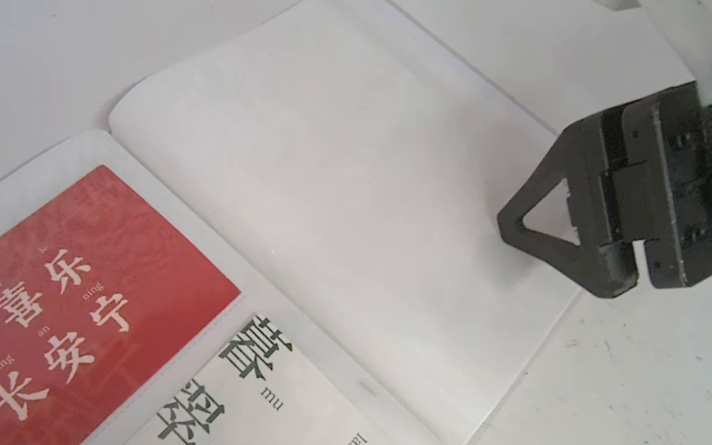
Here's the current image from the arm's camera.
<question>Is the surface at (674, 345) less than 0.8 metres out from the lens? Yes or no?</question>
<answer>Yes</answer>
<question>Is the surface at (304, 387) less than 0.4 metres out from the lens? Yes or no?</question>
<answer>Yes</answer>
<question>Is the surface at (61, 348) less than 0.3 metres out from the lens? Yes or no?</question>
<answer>Yes</answer>
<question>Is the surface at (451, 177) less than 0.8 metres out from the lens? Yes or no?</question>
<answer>Yes</answer>
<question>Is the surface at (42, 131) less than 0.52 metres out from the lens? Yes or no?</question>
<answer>Yes</answer>
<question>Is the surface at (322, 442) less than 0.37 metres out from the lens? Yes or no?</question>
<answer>Yes</answer>
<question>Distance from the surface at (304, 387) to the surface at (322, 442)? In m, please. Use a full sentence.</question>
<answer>The direct distance between the surface at (322, 442) and the surface at (304, 387) works out to 0.025 metres.</answer>
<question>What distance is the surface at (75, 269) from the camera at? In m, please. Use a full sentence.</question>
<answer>From the lens, the surface at (75, 269) is about 0.253 metres away.</answer>
